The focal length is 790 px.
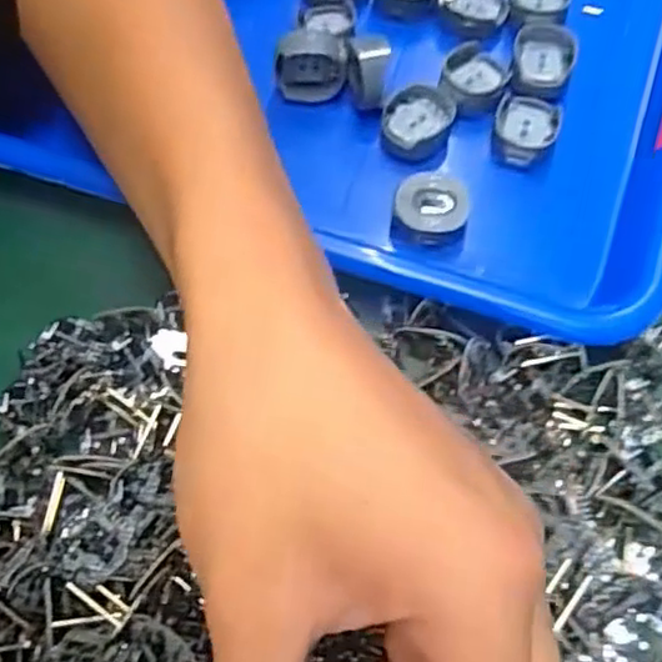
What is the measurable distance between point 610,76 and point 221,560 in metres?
0.355

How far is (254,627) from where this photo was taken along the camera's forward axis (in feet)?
0.508

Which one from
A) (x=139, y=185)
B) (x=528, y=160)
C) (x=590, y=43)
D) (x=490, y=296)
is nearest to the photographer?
(x=139, y=185)

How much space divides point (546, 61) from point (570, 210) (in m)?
0.134

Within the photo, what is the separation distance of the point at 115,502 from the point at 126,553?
1.7 cm

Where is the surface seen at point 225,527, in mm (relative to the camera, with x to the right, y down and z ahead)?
(-21, 40, 158)

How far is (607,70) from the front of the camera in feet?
1.354

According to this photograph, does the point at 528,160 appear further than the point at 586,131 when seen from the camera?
No

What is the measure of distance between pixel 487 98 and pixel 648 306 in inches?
4.23

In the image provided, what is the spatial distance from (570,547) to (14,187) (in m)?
0.253

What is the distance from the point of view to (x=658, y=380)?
28.4cm

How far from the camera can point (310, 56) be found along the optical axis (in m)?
0.313

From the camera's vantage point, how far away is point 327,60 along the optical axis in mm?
314

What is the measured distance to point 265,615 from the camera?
154mm

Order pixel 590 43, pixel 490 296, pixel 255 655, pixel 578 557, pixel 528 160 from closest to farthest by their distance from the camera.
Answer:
pixel 255 655 < pixel 578 557 < pixel 490 296 < pixel 528 160 < pixel 590 43

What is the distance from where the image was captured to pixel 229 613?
0.157 m

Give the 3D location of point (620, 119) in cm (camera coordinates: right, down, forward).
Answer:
(15.5, -11.4, 42.4)

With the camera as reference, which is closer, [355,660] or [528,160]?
[355,660]

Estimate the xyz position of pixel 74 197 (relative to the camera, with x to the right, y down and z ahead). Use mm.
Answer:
(-104, -54, 319)

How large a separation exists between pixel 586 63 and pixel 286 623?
35.8 centimetres

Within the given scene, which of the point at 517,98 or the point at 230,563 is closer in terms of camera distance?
the point at 230,563

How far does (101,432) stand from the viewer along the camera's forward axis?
11.04 inches

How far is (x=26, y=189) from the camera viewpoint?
0.323 meters
